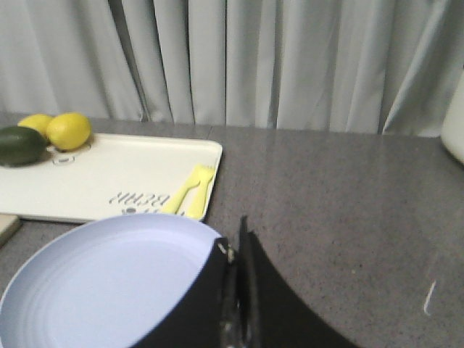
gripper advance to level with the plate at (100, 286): 21.6 centimeters
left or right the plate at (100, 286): left
